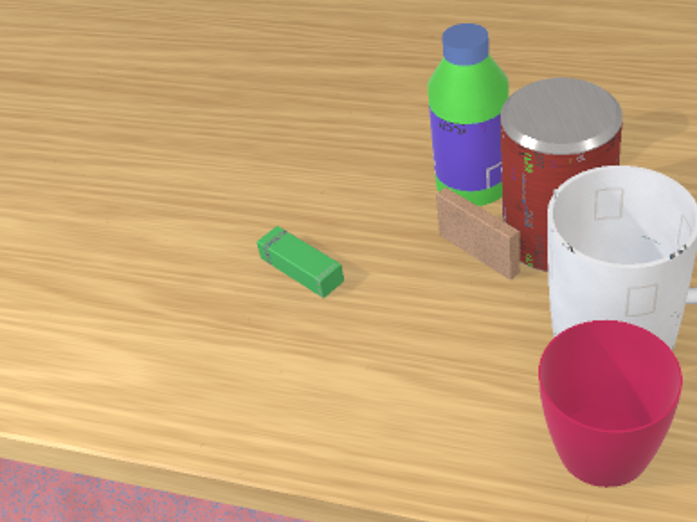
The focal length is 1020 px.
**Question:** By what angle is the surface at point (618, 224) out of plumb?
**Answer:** 2°.

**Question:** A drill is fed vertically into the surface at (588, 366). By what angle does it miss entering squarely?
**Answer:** 80°.

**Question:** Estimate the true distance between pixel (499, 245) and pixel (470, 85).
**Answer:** 11 cm.

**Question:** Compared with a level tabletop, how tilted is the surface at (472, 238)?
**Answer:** 90°.

